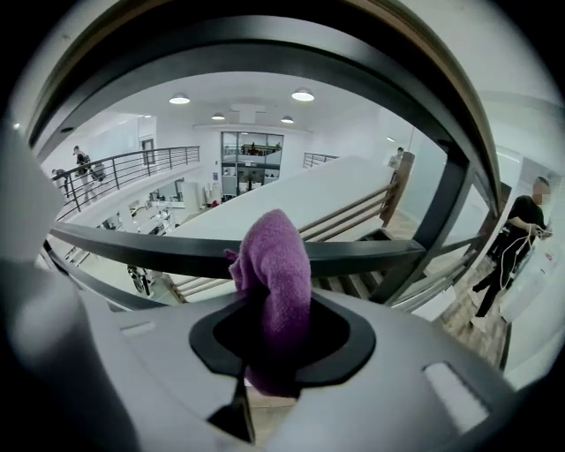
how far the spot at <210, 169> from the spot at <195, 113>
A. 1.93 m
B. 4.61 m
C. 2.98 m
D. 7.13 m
C
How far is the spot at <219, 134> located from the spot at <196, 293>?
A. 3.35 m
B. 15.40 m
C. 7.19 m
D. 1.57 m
C
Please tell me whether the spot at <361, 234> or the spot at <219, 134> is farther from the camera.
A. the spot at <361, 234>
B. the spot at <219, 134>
B
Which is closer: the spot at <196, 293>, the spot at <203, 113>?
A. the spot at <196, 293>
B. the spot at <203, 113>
A
